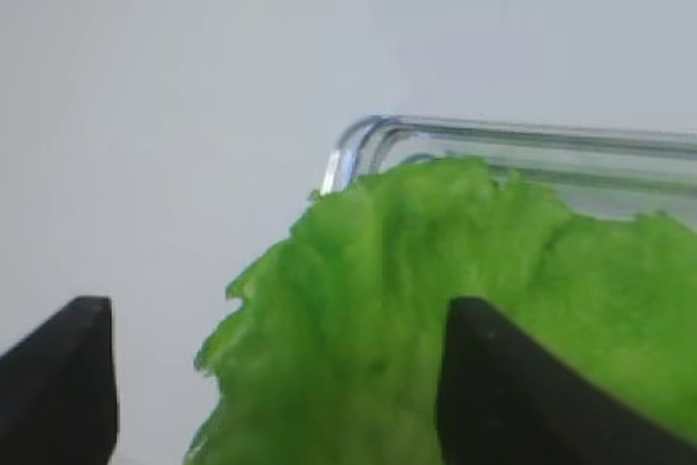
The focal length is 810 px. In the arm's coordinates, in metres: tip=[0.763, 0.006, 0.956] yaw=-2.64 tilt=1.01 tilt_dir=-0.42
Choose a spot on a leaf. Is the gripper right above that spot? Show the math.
Leaf: at (389, 334)
Where the gripper would land: (602, 415)
Gap right in the picture ≈ -0.008 m
Gap up in the picture ≈ 0.011 m
Picture right, in the arm's axes = (cos(yaw), sin(yaw)) = (cos(-2.64), sin(-2.64)) = (-0.877, -0.481)
Picture up, in the arm's axes = (-sin(yaw), cos(yaw)) = (0.481, -0.877)
Move = gap right × picture right + gap up × picture up = -0.008 × (-0.877, -0.481) + 0.011 × (0.481, -0.877) = (0.012, -0.006) m
New position = tip + move = (0.763, 0.006) + (0.012, -0.006) = (0.775, 0.000) m
Distance to move = √(0.012² + (-0.006)²) = 0.013 m
Lined up (within 0.02 m)? 0.013 < 0.02, so yes
